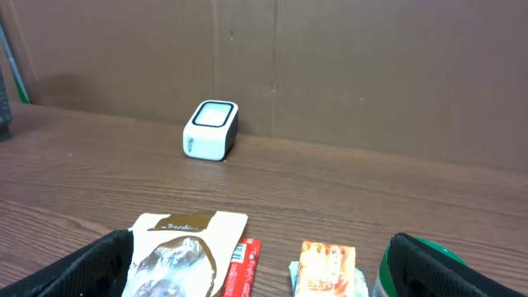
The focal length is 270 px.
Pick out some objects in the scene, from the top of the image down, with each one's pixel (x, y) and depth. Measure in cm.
1. white cube device: [211, 131], 52.1 cm
2. white plastic snack bag: [173, 256], 28.3 cm
3. red box: [242, 267], 29.2 cm
4. orange and white packet: [325, 270], 24.2 cm

